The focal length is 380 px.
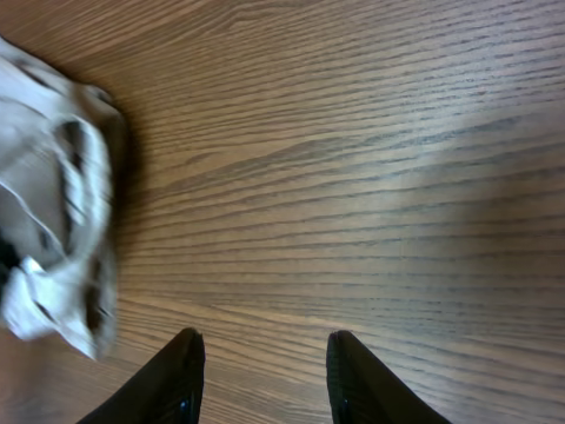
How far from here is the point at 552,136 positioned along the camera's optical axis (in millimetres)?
187

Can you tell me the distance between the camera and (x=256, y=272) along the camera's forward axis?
280 mm

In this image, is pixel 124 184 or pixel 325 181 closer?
pixel 325 181

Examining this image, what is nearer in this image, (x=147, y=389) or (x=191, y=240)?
(x=147, y=389)

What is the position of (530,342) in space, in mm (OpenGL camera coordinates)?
(132, -69, -209)

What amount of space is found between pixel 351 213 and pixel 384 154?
41 mm

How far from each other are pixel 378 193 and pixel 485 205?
0.056m

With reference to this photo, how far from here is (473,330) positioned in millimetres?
221

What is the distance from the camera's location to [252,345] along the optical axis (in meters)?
0.296

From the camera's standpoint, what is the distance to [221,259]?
0.958 feet

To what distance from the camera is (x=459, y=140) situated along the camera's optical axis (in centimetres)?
20.5

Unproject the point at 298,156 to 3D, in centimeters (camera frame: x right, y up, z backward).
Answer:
(1.0, 3.6, -24.7)

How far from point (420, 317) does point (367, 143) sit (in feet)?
0.357

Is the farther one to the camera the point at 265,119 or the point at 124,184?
the point at 124,184

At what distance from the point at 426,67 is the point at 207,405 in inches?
12.26

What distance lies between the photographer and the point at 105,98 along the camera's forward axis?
1.013 ft

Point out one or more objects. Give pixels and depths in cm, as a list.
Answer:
- shorts (21, 177): 25.5 cm

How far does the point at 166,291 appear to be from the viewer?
0.326 meters
